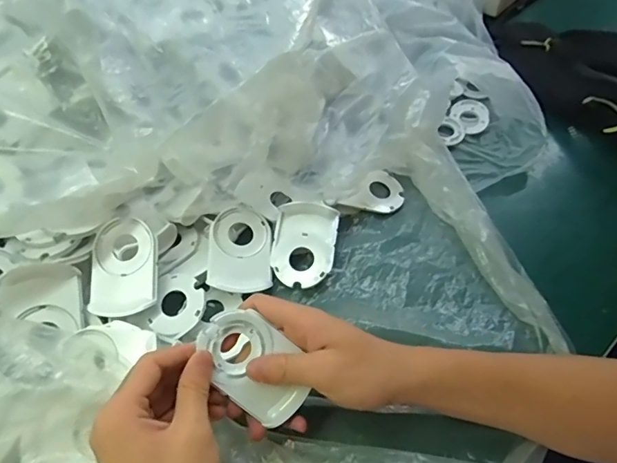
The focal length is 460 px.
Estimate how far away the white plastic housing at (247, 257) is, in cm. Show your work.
Opposite edges: (240, 207), (240, 293)
True span ≈ 7.9 cm
Apparent span = 293 - 207 = 86 px
Distance = focal length · true span / apparent span = 460 · 7.9 / 86 = 42.3 cm
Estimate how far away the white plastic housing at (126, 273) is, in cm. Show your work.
Opposite edges: (123, 218), (123, 316)
True span ≈ 8.5 cm
Apparent span = 316 - 218 = 98 px
Distance = focal length · true span / apparent span = 460 · 8.5 / 98 = 39.9 cm
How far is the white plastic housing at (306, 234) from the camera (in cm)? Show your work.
Opposite edges: (304, 202), (304, 288)
True span ≈ 7.9 cm
Apparent span = 288 - 202 = 86 px
Distance = focal length · true span / apparent span = 460 · 7.9 / 86 = 42.3 cm
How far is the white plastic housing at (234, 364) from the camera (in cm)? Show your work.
Opposite edges: (206, 325), (301, 405)
True span ≈ 8.6 cm
Apparent span = √((301 - 206)² + (405 - 325)²) = 124 px
Distance = focal length · true span / apparent span = 460 · 8.6 / 124 = 31.9 cm
